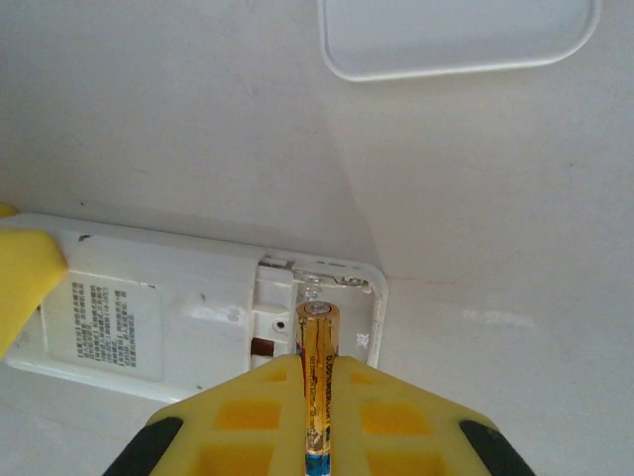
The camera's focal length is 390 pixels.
Q: I'd like the distance from the camera to the spot at 547,214. (in cm) Round it. Tell me briefly.
A: The spot at 547,214 is at a depth of 10 centimetres.
Q: I'd like the distance from the camera to the spot at 255,122. (in cm) Round it. Tell me briefly.
A: The spot at 255,122 is at a depth of 11 centimetres.
Q: I'd like the distance from the camera to the spot at 500,131. (in cm) Round it. Tell me briefly.
A: The spot at 500,131 is at a depth of 9 centimetres.
Q: I'd like the distance from the camera to the spot at 36,354. (in cm) Round it. Tell me briefly.
A: The spot at 36,354 is at a depth of 13 centimetres.
Q: I'd like the distance from the camera to the spot at 427,260. (in cm) Round it. Tell me briefly.
A: The spot at 427,260 is at a depth of 11 centimetres.
Q: I'd like the distance from the camera to the spot at 227,91. (in cm) Round it. Tell me briefly.
A: The spot at 227,91 is at a depth of 11 centimetres.
